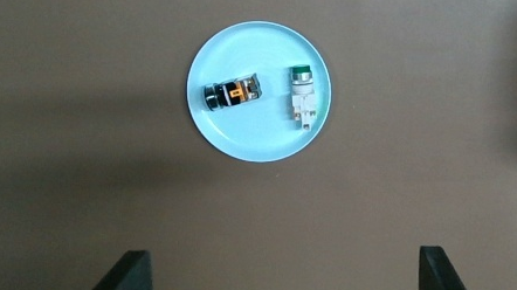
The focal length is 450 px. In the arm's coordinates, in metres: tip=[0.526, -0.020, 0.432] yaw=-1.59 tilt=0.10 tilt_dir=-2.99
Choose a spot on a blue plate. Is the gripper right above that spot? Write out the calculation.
Blue plate: pixel (255, 131)
Going straight down, the gripper lands at: (303, 74)
Offset right in the image ≈ -0.066 m
Offset up in the image ≈ -0.080 m
Image right, in the arm's axes = (cos(yaw), sin(yaw)) = (cos(-1.59), sin(-1.59)) = (-0.019, -1.000)
Image up, in the arm's axes = (-sin(yaw), cos(yaw)) = (1.000, -0.019)
Move = offset right × image right + offset up × image up = -0.066 × (-0.019, -1.000) + (-0.080) × (1.000, -0.019) = (-0.079, 0.068) m
Target = tip + move = (0.526, -0.020) + (-0.079, 0.068) = (0.447, 0.048) m
Distance to move = √((-0.079)² + 0.068²) = 0.104 m
Lined up (within 0.02 m)? 0.104 ≥ 0.02, so no
